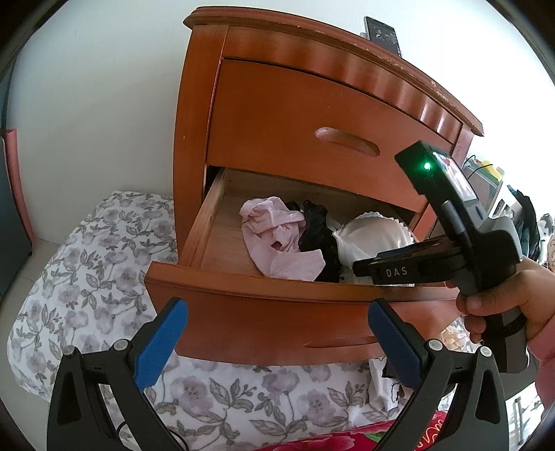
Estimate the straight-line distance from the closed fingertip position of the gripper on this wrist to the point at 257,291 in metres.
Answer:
0.013

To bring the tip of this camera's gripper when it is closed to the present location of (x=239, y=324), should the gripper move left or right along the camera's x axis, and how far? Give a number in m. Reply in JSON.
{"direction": "left", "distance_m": 0.029}

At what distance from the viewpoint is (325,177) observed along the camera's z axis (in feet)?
0.942

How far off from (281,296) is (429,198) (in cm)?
12.2

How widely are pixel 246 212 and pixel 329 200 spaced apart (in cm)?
21.0

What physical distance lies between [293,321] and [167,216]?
561 mm

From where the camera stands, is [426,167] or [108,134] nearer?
[426,167]

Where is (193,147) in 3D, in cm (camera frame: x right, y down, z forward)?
(-11.0, -11.9, 24.4)

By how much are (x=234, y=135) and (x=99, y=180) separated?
0.741 meters

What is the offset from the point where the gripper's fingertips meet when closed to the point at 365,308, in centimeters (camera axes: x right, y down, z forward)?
(6.9, 2.0, 2.0)

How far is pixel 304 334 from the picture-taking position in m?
0.170

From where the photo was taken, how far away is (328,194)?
0.428 meters

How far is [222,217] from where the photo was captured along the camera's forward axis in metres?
0.347

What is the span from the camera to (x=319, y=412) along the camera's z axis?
10.68 inches

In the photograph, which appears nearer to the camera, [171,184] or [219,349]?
[219,349]

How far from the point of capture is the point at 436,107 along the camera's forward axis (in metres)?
0.207

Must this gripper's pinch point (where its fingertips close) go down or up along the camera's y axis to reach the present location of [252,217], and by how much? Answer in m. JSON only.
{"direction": "up", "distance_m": 0.065}

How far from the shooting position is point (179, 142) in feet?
0.777

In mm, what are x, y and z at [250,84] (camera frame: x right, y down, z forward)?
(-32, -183, 204)

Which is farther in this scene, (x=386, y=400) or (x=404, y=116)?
(x=386, y=400)

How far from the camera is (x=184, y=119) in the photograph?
0.718 ft

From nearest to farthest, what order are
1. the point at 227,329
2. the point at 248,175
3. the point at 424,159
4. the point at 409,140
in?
the point at 424,159, the point at 227,329, the point at 409,140, the point at 248,175

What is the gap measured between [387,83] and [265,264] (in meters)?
0.295

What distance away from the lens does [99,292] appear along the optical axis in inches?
13.02

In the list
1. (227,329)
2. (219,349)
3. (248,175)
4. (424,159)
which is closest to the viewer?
(424,159)

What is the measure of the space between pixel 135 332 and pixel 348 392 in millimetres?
416

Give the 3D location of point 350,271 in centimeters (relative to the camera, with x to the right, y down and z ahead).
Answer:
(8.4, 3.8, 23.0)
